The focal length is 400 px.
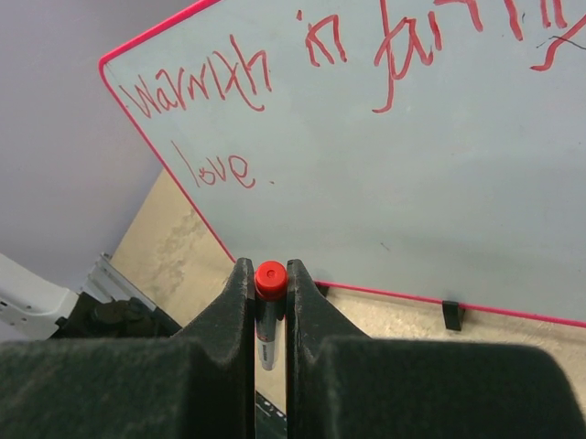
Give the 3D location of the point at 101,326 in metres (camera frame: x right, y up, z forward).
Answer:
(-0.249, -0.138, 0.500)

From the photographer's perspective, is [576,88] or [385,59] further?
[385,59]

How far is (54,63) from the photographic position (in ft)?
2.194

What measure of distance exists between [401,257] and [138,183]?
2.101 feet

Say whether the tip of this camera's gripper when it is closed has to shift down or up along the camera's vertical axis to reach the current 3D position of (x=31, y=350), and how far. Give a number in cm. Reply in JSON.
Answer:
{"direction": "up", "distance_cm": 1.7}

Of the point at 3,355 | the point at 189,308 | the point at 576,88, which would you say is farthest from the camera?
the point at 189,308

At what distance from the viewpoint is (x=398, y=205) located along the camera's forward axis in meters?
0.303

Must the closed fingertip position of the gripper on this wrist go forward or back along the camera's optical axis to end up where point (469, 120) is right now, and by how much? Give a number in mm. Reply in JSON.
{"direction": "forward", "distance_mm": 81}

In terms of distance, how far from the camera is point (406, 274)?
0.357m

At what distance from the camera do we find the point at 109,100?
2.442 ft

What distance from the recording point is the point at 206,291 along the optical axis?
579mm

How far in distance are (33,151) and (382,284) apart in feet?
2.103

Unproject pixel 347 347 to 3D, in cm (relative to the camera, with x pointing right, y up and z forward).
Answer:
(0.5, -1.1, 3.5)

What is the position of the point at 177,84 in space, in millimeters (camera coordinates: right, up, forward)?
(-99, 115, 335)

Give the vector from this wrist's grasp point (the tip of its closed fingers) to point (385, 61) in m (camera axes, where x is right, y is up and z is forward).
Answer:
(0.061, 0.118, 0.082)

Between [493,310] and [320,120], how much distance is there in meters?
0.212

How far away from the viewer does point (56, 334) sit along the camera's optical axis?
475mm

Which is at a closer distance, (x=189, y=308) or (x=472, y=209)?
(x=472, y=209)

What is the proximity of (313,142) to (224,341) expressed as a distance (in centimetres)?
24.3

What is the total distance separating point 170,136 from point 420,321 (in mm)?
304

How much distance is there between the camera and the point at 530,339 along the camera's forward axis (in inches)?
12.90

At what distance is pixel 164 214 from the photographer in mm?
741

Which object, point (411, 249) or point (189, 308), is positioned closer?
point (411, 249)

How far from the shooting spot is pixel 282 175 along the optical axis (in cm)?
34.8

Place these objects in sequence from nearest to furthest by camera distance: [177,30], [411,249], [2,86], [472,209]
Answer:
[472,209] < [177,30] < [411,249] < [2,86]

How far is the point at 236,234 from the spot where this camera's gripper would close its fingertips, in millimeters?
325

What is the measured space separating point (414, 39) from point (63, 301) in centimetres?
48.0
